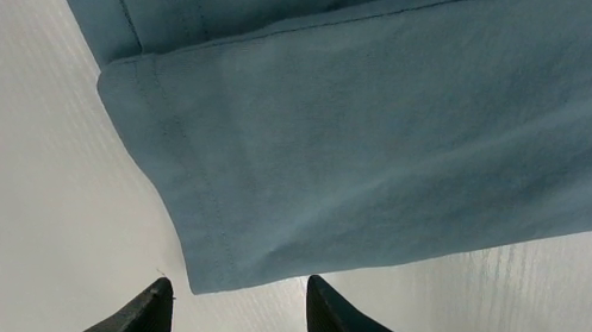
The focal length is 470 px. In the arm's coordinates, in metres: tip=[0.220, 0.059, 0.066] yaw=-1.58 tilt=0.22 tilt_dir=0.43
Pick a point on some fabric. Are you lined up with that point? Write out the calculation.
Fabric: pixel (430, 121)
Spot straight below the gripper: (246, 201)
Gap right in the picture ≈ 0.064 m
Gap up in the picture ≈ 0.036 m
Picture right, in the arm's axes = (cos(yaw), sin(yaw)) = (cos(-1.58), sin(-1.58)) = (-0.009, -1.000)
Picture up, in the arm's axes = (-sin(yaw), cos(yaw)) = (1.000, -0.009)
Move = gap right · picture right + gap up · picture up = 0.064 · (-0.009, -1.000) + 0.036 · (1.000, -0.009) = (0.035, -0.064) m
New position = tip + move = (0.220, 0.059) + (0.035, -0.064) = (0.255, -0.005) m
Length of the move = √(0.035² + (-0.064)²) = 0.073 m
Lined up (within 0.02 m)? 0.073 ≥ 0.02, so no
